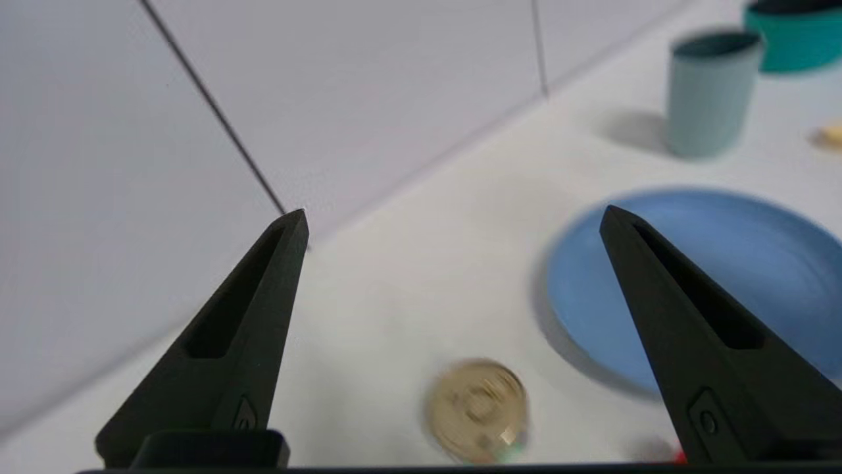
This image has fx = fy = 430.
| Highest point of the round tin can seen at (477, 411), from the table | 4 cm |
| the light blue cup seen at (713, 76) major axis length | 12 cm |
